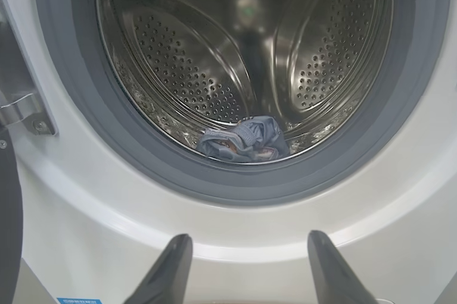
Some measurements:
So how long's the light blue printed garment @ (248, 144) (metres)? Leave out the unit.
0.121
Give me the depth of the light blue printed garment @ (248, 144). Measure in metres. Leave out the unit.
0.384
